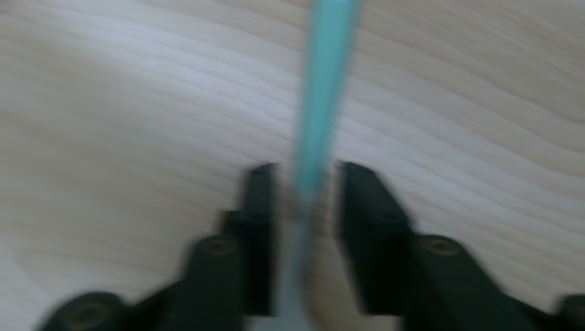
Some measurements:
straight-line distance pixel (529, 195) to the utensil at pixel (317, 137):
8 cm
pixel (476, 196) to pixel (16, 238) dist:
16 cm
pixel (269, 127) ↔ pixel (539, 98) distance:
10 cm
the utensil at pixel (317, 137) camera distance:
12 cm
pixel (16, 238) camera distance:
12 cm
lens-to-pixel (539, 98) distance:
13 cm
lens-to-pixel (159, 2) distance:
12 cm
